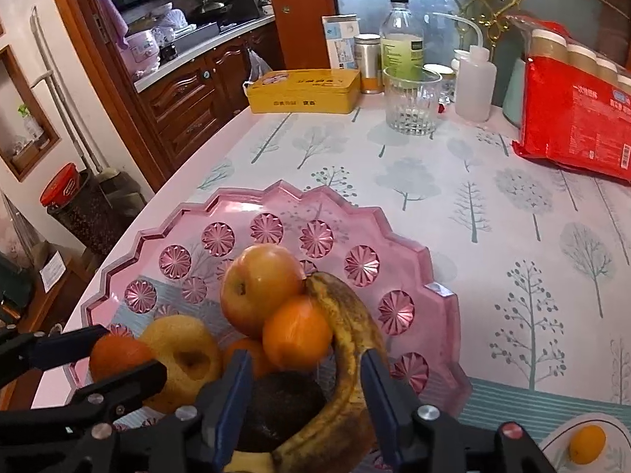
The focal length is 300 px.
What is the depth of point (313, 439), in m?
0.124
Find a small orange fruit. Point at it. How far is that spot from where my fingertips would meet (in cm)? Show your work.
Where the fingertips would meet: pixel (308, 360), depth ≈ 12.9 cm
Small orange fruit: pixel (298, 333), depth ≈ 16.1 cm
Ahead = object depth - fingertip depth = 16.1 - 12.9 = 3.2 cm
Right of the fingertips ≈ -0.5 cm
Down from the fingertips ≈ -0.6 cm
Straight-line distance = sqrt(ahead^2 + right^2 + down^2) = sqrt(3.2^2 + (-0.5)^2 + (-0.6)^2) = 3.3 cm
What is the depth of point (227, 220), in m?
0.239
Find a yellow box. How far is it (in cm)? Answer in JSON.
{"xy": [298, 89], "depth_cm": 40.1}
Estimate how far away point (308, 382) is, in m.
0.164
